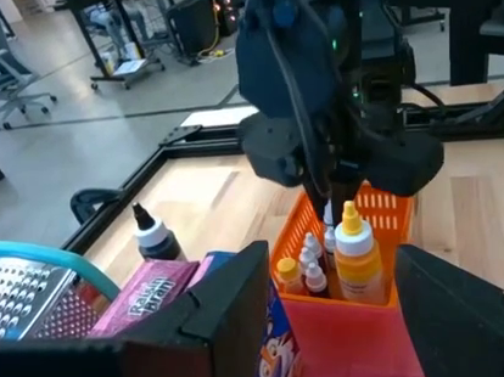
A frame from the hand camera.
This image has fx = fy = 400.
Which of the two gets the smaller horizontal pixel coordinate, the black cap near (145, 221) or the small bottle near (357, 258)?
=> The black cap
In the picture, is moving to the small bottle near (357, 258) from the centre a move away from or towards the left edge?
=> Away from
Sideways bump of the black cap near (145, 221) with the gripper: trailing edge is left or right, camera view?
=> Right
